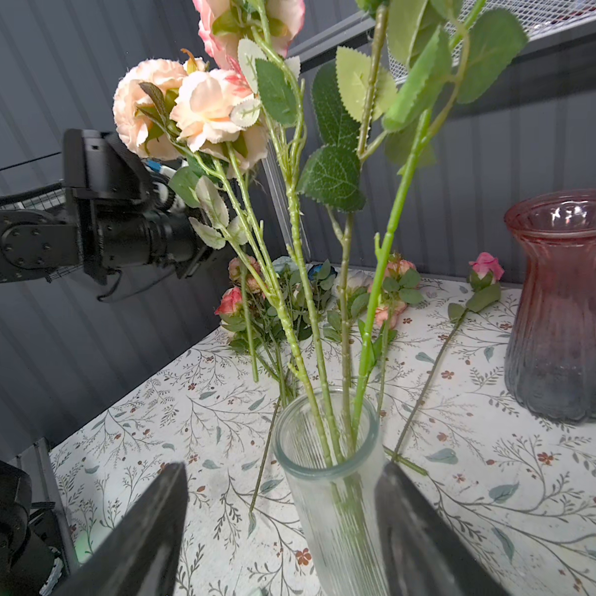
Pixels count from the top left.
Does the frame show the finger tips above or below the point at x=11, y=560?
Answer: above
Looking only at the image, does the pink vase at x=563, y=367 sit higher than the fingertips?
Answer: yes
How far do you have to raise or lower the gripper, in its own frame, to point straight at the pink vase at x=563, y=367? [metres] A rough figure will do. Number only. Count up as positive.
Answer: -0.13
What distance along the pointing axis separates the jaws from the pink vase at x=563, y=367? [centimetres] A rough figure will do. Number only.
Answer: 20
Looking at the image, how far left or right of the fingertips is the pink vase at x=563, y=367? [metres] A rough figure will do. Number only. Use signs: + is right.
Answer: 0.28
